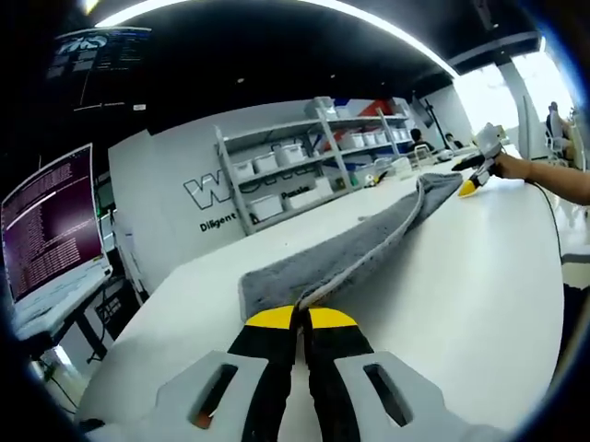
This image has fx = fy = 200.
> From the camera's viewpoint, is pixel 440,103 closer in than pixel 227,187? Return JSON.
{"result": false}
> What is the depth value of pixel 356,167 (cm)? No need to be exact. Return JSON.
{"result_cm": 366}
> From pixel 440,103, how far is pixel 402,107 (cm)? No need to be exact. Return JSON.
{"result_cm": 187}
